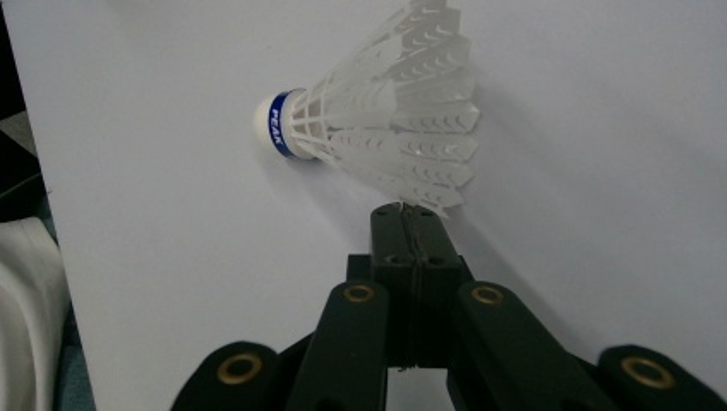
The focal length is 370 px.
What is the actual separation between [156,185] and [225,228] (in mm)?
45

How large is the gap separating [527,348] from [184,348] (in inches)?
4.85

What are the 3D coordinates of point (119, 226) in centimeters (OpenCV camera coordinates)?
(-10.8, 1.0, 16.4)

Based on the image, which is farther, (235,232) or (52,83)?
(52,83)

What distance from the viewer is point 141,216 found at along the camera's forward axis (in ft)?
0.534

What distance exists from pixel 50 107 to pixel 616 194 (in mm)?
279

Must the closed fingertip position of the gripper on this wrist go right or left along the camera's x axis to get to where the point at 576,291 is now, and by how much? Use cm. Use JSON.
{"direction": "right", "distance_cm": 5.3}

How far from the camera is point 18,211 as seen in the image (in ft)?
1.082

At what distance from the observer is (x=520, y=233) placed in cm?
11.8

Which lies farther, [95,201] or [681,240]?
[95,201]

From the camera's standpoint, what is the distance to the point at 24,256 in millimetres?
254

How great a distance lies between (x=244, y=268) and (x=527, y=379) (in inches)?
4.43

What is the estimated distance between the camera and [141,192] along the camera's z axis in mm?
168

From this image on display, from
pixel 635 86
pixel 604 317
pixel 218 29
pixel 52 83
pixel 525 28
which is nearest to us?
pixel 604 317

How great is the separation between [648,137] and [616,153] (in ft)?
0.036

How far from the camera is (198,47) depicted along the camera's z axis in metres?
0.198

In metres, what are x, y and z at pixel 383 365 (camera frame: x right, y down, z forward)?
(0.003, 0.023, 0.054)

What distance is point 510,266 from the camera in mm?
116

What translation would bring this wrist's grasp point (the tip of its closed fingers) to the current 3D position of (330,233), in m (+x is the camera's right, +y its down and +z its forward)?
(-0.021, 0.004, 0.024)

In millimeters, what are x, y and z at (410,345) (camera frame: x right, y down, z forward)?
(10, 29, 76)

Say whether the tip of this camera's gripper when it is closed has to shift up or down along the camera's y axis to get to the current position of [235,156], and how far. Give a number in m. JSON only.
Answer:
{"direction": "up", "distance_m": 0.028}

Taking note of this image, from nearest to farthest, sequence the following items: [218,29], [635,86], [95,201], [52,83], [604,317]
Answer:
[604,317] < [635,86] < [95,201] < [218,29] < [52,83]

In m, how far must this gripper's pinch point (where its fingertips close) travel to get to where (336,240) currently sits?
0.030

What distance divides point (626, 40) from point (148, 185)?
0.664ft

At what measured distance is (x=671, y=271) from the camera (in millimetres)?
103

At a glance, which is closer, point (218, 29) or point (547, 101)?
point (547, 101)

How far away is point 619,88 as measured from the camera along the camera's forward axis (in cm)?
12.8
